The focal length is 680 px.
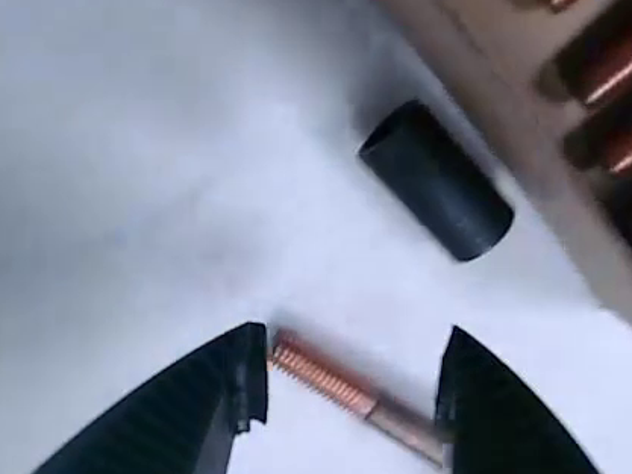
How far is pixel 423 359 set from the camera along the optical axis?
176 mm

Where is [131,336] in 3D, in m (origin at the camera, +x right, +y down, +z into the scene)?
(-0.047, 0.025, 0.173)

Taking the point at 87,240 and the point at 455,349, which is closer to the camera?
the point at 455,349

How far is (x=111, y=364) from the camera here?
0.576ft

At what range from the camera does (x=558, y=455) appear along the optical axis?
0.097m

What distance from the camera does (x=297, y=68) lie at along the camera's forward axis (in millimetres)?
154

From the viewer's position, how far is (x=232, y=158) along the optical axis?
0.161 metres

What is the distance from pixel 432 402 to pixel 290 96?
0.288 ft

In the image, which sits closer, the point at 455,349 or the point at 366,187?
the point at 455,349

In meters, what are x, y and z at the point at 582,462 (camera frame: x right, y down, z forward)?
(0.037, 0.032, 0.096)

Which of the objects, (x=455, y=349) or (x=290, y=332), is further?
(x=290, y=332)

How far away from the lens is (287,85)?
6.09 inches

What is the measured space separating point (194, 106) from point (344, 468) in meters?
0.105

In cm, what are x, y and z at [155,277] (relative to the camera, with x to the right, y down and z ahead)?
(-4.0, 1.0, 16.8)

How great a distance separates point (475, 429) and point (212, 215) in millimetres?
86

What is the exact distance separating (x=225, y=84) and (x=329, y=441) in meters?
0.097

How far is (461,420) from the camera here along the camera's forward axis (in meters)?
0.105

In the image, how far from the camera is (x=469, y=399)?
0.111 meters

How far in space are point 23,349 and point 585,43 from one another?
154mm

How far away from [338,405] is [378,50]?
8.9 centimetres

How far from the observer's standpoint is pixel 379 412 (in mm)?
178
